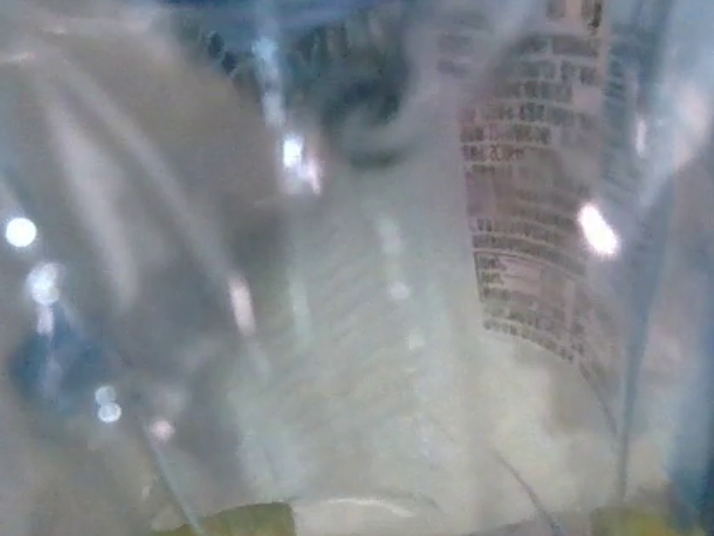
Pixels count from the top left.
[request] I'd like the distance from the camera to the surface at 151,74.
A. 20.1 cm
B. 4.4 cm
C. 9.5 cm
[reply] A.
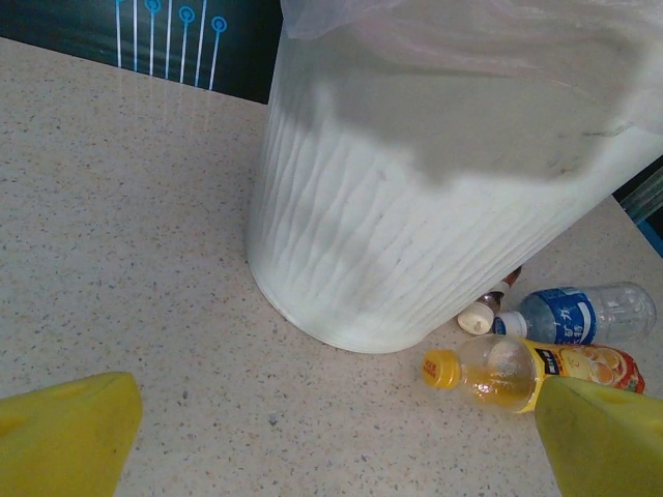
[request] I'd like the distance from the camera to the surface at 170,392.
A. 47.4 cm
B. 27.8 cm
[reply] B.
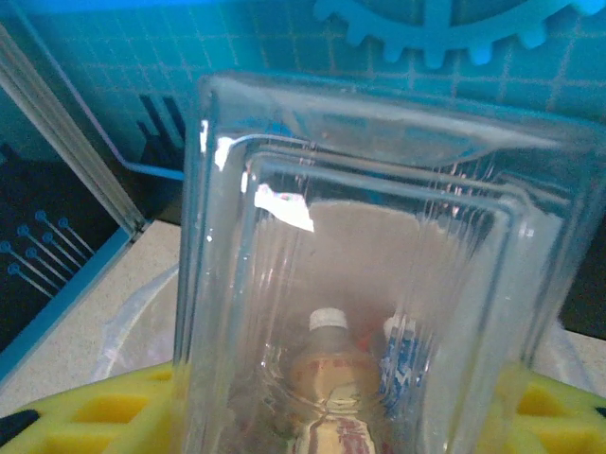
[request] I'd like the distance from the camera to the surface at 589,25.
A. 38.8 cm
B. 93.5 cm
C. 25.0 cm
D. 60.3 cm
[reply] C.
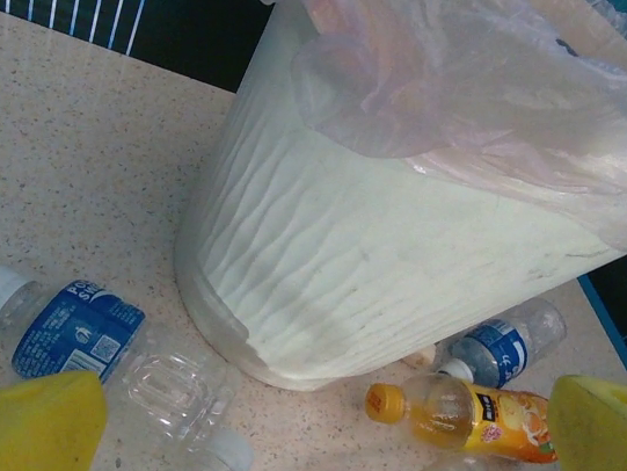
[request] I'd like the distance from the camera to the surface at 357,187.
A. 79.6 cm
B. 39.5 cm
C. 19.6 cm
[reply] C.
